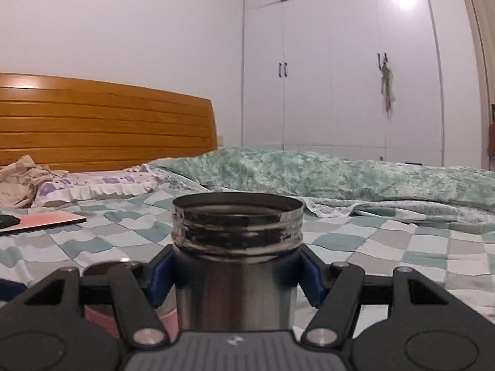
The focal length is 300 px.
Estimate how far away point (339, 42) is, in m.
1.996
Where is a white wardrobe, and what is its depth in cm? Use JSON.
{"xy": [339, 53], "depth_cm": 200.7}
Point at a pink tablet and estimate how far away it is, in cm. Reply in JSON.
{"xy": [38, 222], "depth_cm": 67.7}
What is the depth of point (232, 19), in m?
2.398
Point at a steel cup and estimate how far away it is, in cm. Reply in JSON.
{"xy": [237, 263], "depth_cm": 10.4}
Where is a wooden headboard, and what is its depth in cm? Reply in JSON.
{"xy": [90, 129], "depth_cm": 142.3}
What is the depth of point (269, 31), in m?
2.356
